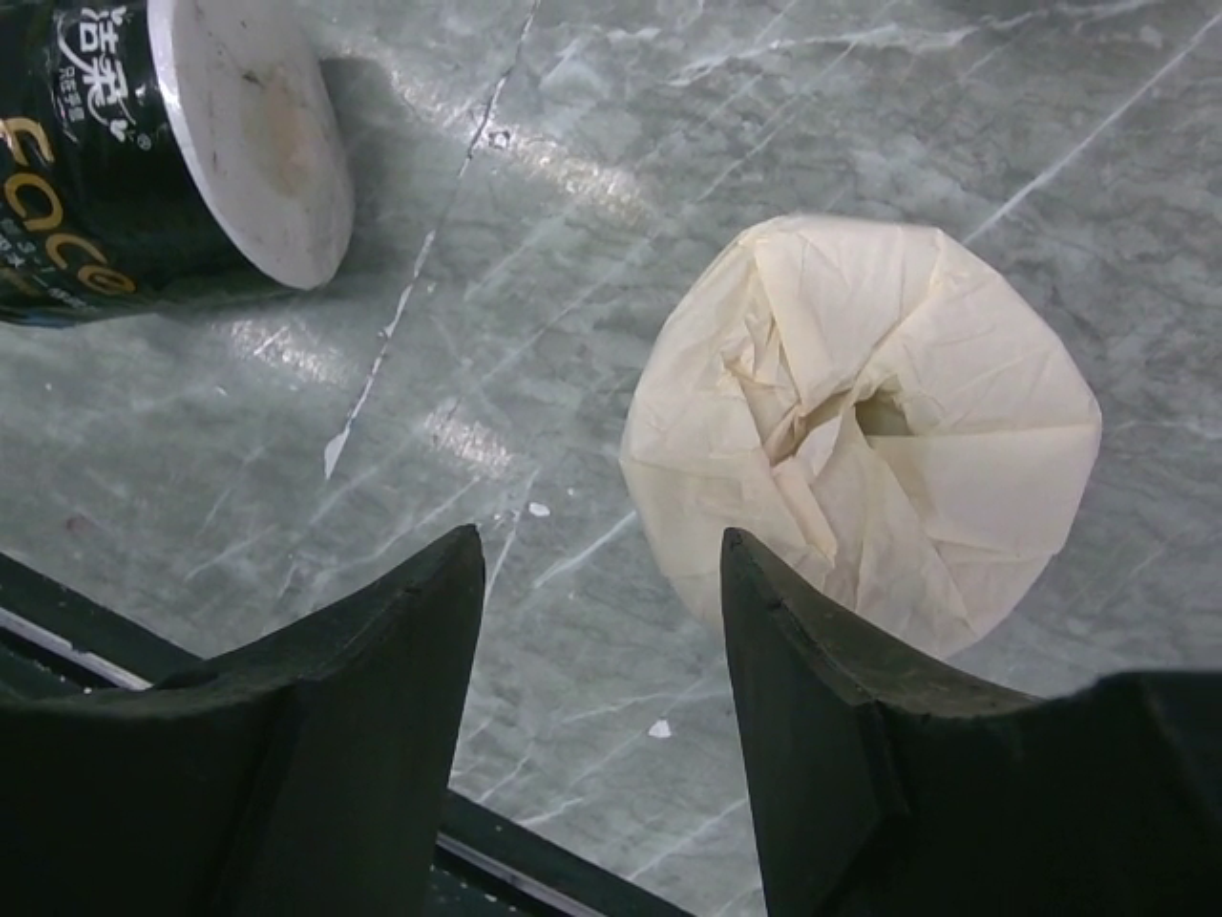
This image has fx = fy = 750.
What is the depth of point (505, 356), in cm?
29.4
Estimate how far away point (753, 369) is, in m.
0.17
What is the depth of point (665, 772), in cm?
31.9
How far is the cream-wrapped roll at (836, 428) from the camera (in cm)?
17.9
